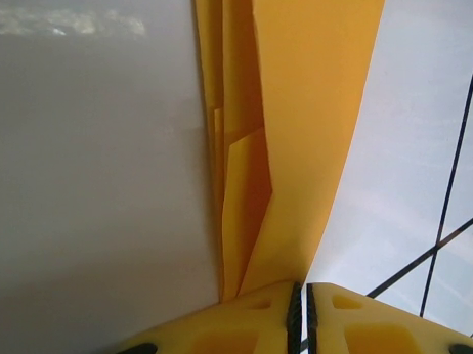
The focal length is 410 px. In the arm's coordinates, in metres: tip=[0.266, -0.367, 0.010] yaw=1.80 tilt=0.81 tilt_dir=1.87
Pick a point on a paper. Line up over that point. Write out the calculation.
Paper: pixel (298, 59)
Where the gripper would land: (290, 293)
Error right in the picture ≈ -0.003 m
Error up in the picture ≈ 0.056 m
Picture right, in the arm's axes = (cos(yaw), sin(yaw)) = (cos(1.80), sin(1.80)) = (-0.227, 0.974)
Picture up, in the arm's axes = (-sin(yaw), cos(yaw)) = (-0.974, -0.227)
Move = error right × picture right + error up × picture up = -0.003 × (-0.227, 0.974) + 0.056 × (-0.974, -0.227) = (-0.054, -0.016) m
Goal = tip + move = (0.266, -0.367) + (-0.054, -0.016) = (0.212, -0.383) m
Length of the move = √((-0.054)² + (-0.016)²) = 0.056 m
Already lined up (within 0.02 m)? 0.056 ≥ 0.02, so no
